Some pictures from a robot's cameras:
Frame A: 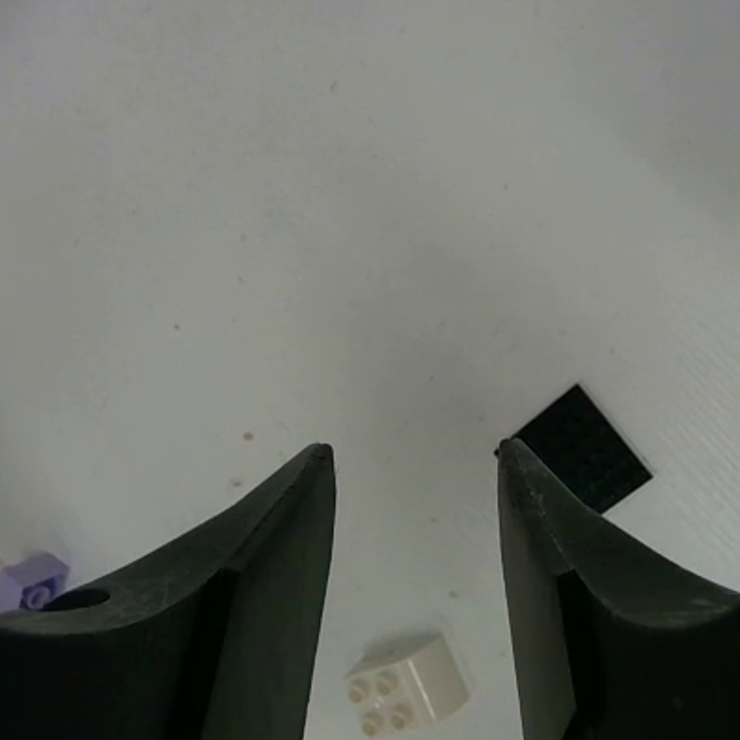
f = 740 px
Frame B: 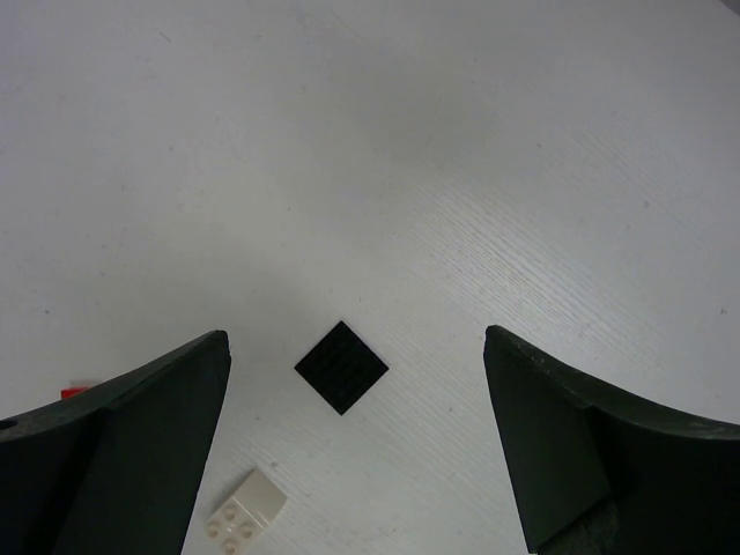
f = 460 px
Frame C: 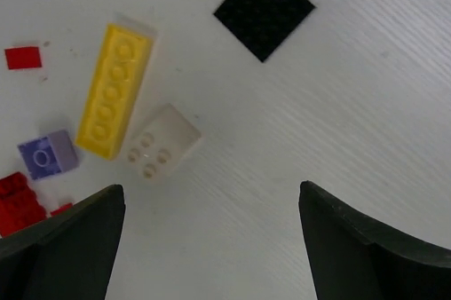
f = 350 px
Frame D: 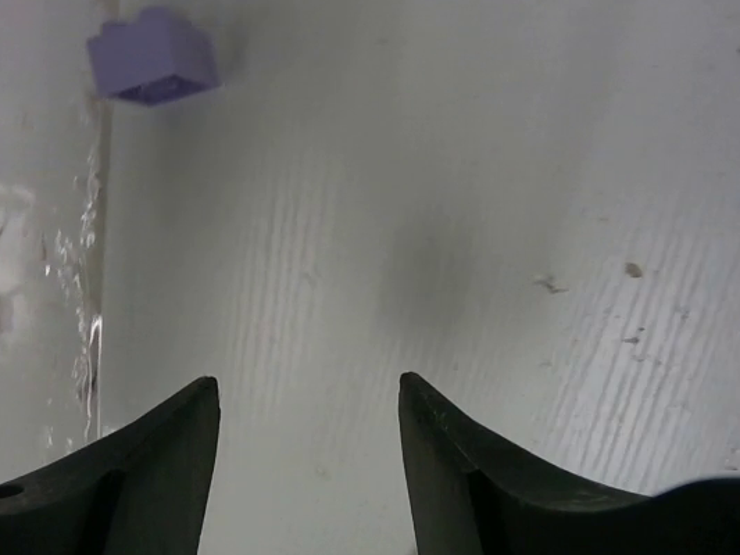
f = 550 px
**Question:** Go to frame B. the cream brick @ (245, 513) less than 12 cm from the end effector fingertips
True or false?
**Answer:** false

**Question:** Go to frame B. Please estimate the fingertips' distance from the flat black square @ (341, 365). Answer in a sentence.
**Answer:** From the end effector fingertips to the flat black square @ (341, 365) it is 17.7 cm.

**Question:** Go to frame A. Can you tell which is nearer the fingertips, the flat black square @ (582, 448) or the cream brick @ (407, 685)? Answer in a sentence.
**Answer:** Comparing distances from the fingertips to the flat black square @ (582, 448) and to the cream brick @ (407, 685), the shorter one belongs to the flat black square.

